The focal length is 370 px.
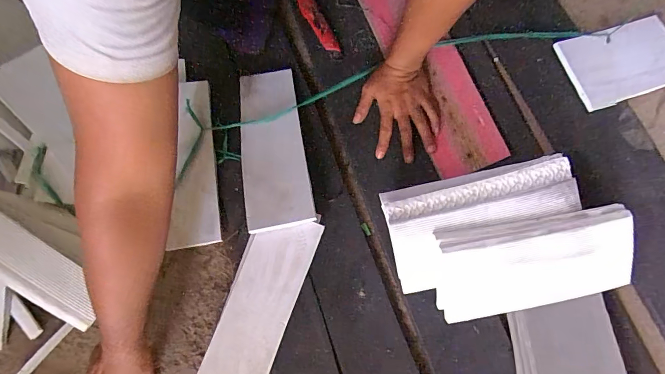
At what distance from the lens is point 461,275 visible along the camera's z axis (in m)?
0.549

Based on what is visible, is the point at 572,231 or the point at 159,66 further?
the point at 572,231

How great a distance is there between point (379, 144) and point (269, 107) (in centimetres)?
20.5

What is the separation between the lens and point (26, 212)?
0.584 m

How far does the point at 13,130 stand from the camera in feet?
1.909

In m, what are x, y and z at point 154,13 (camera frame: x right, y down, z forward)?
(-0.130, -0.127, 0.270)

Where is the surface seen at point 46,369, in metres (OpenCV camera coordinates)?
(-0.436, 0.278, 0.572)

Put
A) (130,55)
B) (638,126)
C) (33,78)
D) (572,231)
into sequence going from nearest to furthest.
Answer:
(130,55) < (572,231) < (33,78) < (638,126)

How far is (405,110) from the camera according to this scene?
63.8 centimetres

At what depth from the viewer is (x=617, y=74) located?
2.242 feet

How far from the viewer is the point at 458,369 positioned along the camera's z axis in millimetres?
589

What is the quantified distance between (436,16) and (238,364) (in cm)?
56.1

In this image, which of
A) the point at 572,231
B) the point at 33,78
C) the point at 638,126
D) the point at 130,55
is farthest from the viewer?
the point at 638,126

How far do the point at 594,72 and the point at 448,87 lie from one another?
27.1cm

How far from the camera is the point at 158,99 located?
0.355 m

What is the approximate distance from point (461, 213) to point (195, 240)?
409 mm

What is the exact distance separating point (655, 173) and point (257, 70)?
2.416 ft

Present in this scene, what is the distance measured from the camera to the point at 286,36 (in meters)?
0.699

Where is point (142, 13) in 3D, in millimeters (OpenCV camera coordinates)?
(-136, -124, 264)

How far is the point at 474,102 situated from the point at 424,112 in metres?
0.102

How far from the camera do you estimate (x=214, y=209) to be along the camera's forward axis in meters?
0.621

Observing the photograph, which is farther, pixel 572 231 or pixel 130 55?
pixel 572 231

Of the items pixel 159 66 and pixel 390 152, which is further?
pixel 390 152
